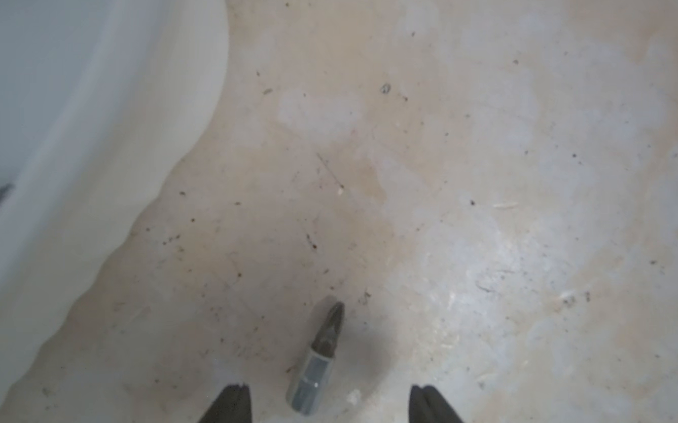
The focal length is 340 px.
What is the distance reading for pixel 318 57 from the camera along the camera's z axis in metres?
0.094

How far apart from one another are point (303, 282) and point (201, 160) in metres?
0.045

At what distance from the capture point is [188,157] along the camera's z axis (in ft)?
0.310

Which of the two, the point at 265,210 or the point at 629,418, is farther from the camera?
the point at 629,418

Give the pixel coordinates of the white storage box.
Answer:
(116, 175)

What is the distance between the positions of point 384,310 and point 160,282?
6.8 cm

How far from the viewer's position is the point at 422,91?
9.8 centimetres

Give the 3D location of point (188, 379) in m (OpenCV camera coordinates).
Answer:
(-0.046, 0.048, 0.103)

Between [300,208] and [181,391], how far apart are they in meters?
0.064

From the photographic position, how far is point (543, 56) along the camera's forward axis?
10.0 cm

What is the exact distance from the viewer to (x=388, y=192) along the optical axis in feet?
0.334

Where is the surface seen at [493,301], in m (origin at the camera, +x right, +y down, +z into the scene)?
(0.047, 0.025, 0.109)

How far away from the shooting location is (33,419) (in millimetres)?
101

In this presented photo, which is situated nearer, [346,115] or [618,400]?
[346,115]

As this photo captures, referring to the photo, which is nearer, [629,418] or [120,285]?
[120,285]

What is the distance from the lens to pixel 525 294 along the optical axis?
11.0 cm

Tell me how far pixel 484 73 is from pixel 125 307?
124mm

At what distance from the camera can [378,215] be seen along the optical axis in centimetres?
10.2
